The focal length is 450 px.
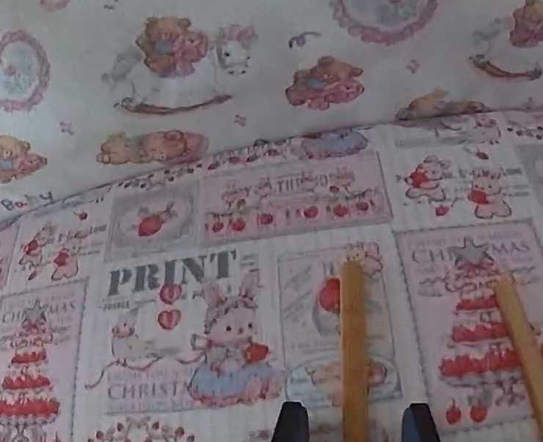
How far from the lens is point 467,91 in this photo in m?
0.17

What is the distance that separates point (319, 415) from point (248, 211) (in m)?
0.08

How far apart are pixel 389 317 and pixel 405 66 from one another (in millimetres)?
95

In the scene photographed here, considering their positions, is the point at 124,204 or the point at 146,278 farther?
the point at 124,204

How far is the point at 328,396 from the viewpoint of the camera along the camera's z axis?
12.8 cm

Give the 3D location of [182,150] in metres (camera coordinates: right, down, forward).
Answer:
(-0.039, -0.031, 0.192)

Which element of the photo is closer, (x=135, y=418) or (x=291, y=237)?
(x=135, y=418)

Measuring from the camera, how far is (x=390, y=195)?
0.17 metres

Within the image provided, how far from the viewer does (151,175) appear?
0.661ft

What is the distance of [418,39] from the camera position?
0.15 m

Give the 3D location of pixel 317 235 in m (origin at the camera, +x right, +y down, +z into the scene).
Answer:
(0.017, 0.005, 0.164)

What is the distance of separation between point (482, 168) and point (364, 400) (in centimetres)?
10.5

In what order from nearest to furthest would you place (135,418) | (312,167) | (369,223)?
(135,418) → (369,223) → (312,167)

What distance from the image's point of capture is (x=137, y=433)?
5.26 inches

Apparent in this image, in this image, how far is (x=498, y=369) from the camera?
0.12 metres

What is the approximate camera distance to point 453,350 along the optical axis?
128 millimetres

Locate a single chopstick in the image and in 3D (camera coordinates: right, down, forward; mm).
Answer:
(354, 398), at (24, 52, 123)

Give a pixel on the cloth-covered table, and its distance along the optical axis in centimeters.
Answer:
(177, 369), 14.5 centimeters

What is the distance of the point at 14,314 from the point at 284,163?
13.7 cm
